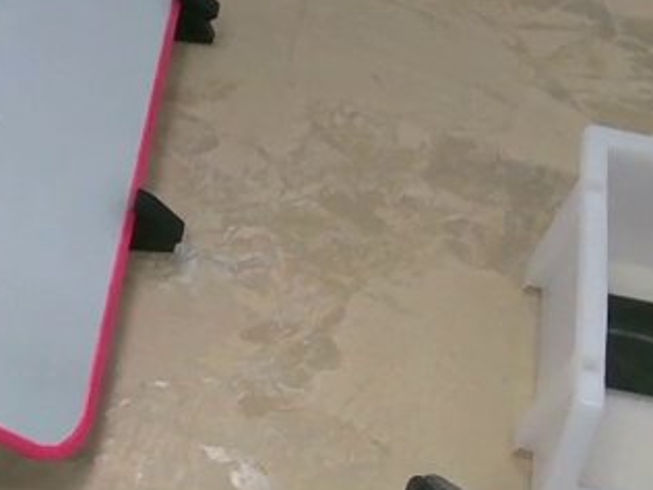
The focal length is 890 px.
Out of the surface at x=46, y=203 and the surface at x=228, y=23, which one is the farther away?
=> surface at x=228, y=23
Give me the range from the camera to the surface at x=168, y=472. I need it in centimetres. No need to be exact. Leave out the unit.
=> 38
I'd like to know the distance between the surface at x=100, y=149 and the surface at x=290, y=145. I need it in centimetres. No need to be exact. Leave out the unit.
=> 12
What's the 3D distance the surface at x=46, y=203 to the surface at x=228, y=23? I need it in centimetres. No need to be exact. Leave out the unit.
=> 21
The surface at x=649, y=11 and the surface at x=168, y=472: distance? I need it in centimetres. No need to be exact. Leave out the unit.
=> 42
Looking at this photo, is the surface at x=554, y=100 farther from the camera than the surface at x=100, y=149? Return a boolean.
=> True
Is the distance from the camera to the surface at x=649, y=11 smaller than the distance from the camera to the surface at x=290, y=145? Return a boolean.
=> False
